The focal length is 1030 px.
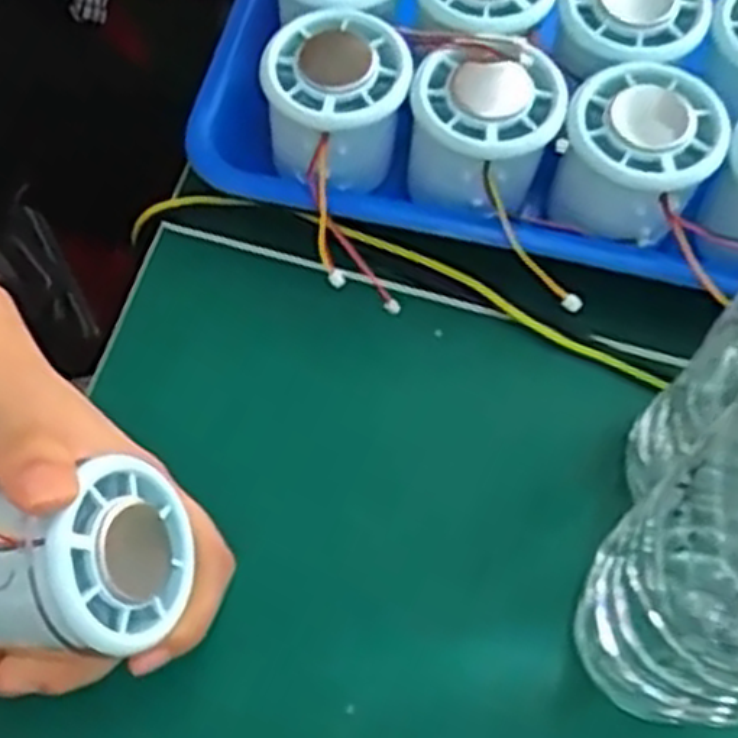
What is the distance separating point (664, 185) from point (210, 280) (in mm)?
177

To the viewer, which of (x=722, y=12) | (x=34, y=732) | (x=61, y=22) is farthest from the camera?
(x=61, y=22)

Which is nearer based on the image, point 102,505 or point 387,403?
point 102,505

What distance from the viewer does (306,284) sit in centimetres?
42.3

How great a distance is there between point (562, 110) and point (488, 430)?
0.118 m

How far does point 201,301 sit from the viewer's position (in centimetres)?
42.4

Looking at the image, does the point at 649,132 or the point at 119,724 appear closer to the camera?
the point at 649,132

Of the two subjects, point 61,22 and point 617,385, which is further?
point 61,22

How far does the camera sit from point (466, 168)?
1.269 feet

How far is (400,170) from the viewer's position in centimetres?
41.6

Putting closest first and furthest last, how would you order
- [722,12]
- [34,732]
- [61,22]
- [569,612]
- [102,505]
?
[102,505] → [569,612] → [722,12] → [34,732] → [61,22]

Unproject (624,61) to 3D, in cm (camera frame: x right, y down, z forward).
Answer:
(9.3, -11.3, 39.7)

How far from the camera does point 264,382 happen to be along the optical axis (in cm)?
41.4

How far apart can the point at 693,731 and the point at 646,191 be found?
0.604ft

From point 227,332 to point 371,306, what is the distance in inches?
2.33

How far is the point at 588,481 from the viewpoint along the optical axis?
1.274ft

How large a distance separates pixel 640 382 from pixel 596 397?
1.8 centimetres

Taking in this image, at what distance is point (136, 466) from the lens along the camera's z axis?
0.302 m

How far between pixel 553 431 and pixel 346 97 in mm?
145

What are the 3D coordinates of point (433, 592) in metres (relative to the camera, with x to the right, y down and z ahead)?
(0.023, 0.082, 0.384)

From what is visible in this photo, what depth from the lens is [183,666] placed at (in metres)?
0.428

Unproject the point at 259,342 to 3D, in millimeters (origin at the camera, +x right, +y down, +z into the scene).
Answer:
(-45, -11, 419)

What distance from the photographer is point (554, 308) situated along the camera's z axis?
0.408 metres
